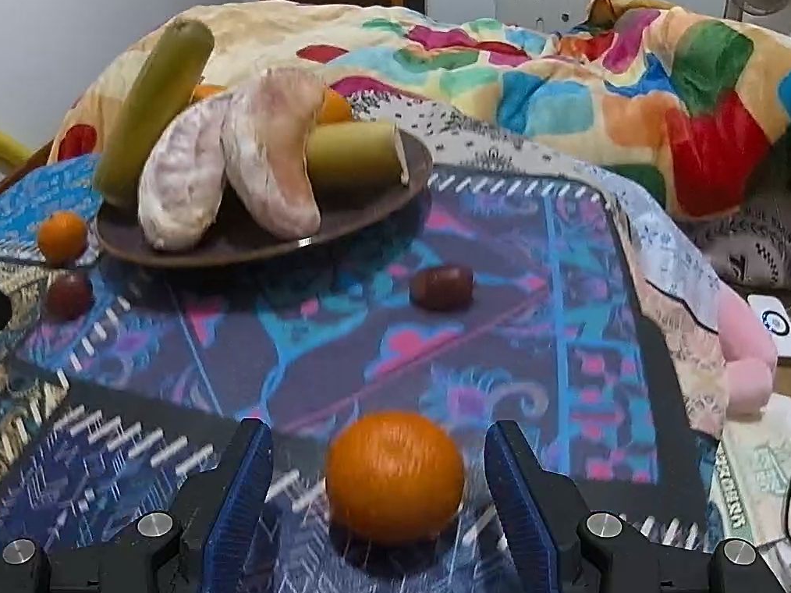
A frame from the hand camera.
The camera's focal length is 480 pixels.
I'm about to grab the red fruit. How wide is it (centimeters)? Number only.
2.7
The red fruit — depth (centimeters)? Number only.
19.2
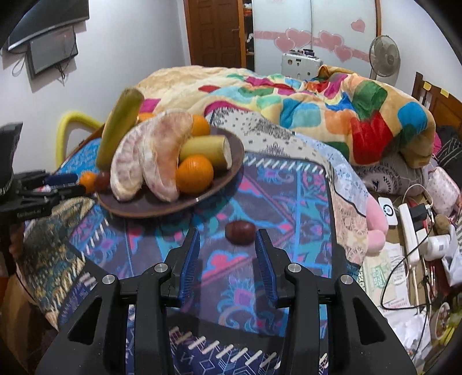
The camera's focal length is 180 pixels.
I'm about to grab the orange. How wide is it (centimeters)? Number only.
3.5
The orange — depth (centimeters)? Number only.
15.4
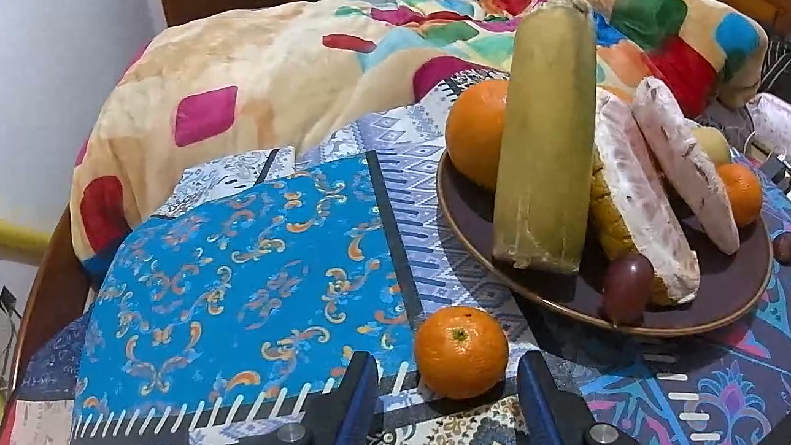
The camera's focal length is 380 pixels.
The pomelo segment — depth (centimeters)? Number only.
13.7
